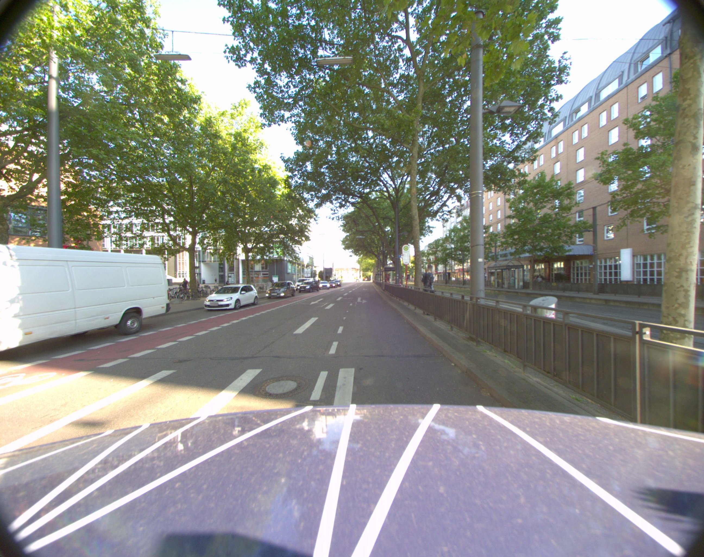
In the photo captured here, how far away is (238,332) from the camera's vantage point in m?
8.38

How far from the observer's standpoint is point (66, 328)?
6.02 metres

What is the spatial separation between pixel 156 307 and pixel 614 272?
42.7 meters

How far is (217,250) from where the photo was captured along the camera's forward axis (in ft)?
107

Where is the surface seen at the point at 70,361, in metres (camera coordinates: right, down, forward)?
(-6.47, 1.83, 5.65)

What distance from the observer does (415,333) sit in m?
7.15

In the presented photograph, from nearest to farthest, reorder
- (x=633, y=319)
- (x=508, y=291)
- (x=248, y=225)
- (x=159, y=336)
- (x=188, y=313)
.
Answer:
1. (x=159, y=336)
2. (x=633, y=319)
3. (x=188, y=313)
4. (x=508, y=291)
5. (x=248, y=225)

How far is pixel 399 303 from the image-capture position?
1441cm

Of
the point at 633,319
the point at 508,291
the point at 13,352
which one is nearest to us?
the point at 13,352

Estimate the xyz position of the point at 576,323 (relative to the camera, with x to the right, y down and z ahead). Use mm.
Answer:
(7223, 1361, 8001)

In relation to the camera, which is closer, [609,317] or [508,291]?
[609,317]

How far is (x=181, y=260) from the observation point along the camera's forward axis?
203 ft

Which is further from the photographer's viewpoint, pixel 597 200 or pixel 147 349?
pixel 597 200

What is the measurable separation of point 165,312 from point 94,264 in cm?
279

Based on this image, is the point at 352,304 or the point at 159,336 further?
the point at 352,304

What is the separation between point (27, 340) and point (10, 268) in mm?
1553

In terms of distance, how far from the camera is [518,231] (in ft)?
75.6

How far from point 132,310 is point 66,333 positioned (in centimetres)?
180

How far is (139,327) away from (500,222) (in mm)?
60255

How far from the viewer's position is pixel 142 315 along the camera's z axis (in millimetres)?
8155

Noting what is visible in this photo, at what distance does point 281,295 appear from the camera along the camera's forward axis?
22704mm

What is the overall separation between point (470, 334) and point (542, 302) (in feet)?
48.0

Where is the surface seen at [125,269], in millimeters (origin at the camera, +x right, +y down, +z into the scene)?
(-7088, -369, 7684)
